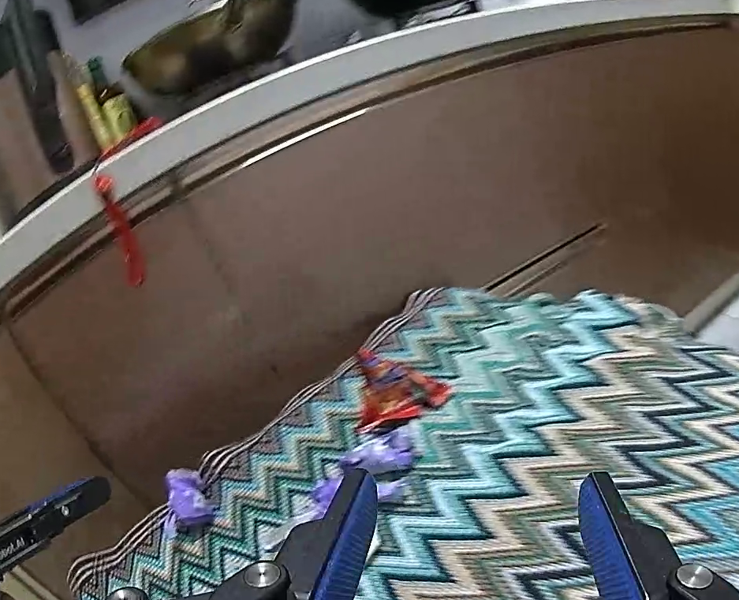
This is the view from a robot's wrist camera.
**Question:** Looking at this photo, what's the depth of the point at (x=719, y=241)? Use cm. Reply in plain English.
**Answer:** The point at (x=719, y=241) sits 92.8cm from the camera.

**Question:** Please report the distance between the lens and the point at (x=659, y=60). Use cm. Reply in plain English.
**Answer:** The camera is separated from the point at (x=659, y=60) by 70.5cm.

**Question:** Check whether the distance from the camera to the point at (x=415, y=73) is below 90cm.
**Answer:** yes

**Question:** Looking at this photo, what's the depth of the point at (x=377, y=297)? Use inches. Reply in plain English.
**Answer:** The camera is separated from the point at (x=377, y=297) by 25.3in.

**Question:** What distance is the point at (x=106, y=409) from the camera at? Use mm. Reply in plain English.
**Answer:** The distance from the camera to the point at (x=106, y=409) is 537mm.

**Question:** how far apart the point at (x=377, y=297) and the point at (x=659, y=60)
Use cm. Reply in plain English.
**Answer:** Taking depth into account, the point at (x=377, y=297) and the point at (x=659, y=60) are 67.7cm apart.

